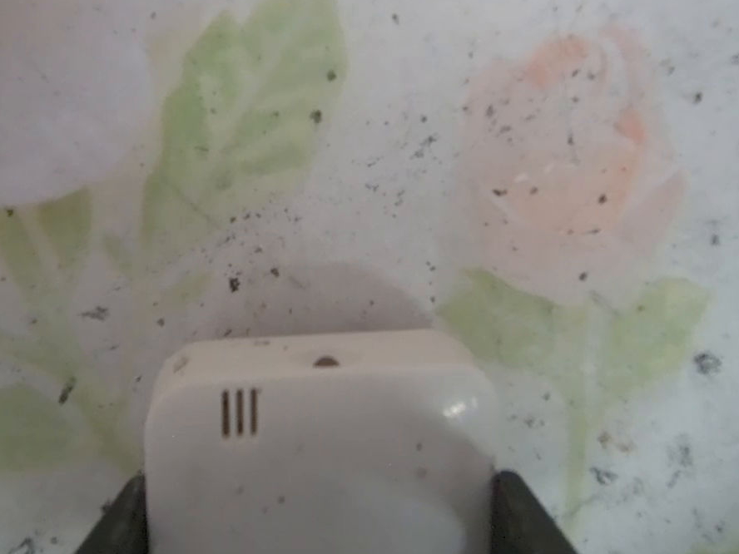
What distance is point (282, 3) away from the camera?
0.096m

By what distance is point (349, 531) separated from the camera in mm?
91

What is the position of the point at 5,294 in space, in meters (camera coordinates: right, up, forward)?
(-0.068, -0.003, 0.100)

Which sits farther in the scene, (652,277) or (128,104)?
(652,277)

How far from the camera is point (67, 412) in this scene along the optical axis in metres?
0.106

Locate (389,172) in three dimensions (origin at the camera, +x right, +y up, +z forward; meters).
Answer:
(0.003, 0.019, 0.105)

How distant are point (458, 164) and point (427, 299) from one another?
0.025m

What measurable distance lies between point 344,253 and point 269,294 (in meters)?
0.016

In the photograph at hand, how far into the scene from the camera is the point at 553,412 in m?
0.120

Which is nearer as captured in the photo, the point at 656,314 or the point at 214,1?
the point at 214,1

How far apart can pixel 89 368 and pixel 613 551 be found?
0.111 metres

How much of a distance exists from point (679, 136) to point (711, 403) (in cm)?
5.1

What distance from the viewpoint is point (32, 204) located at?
98 mm

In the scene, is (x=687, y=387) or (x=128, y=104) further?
(x=687, y=387)

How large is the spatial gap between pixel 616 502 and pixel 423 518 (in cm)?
5.3

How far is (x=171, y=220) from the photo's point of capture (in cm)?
10.2

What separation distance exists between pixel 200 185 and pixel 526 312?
0.067 meters

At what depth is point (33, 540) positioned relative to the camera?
0.111m

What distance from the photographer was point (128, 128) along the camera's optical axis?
9.7 cm

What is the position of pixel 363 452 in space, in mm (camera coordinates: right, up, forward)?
(-2, -24, 89)

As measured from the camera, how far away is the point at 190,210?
0.334ft
